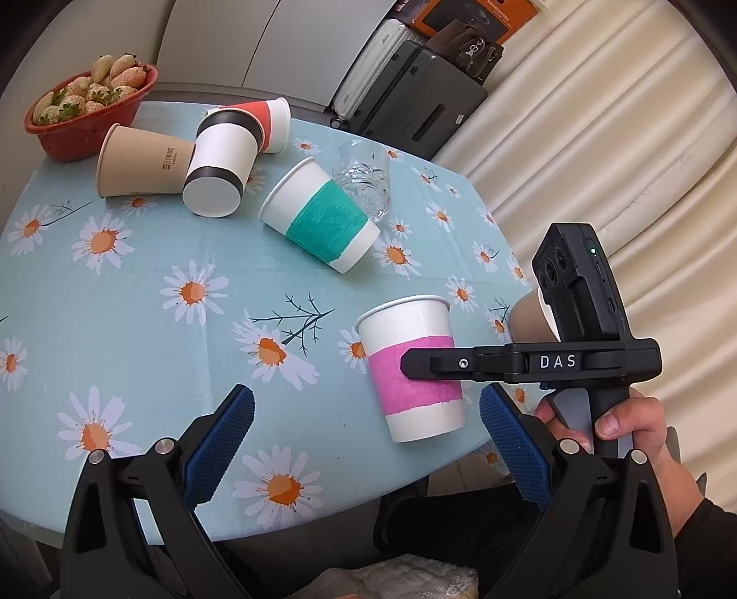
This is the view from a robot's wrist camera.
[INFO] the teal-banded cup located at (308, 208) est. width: 0.059m
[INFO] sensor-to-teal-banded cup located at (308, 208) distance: 0.214m
